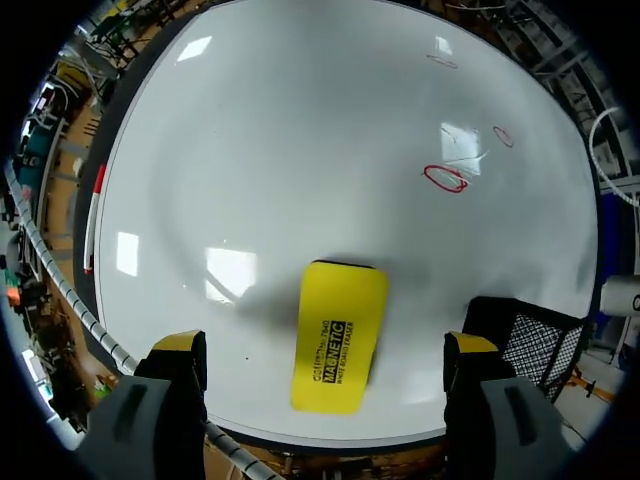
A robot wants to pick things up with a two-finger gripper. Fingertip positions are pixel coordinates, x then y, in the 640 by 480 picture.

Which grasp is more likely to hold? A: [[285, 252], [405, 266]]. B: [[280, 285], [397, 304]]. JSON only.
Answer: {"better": "B", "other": "off_balance"}

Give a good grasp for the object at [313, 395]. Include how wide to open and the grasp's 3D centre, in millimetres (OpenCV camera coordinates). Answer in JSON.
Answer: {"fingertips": [[282, 333], [381, 343]], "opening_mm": 70, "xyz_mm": [5, 66, 134]}

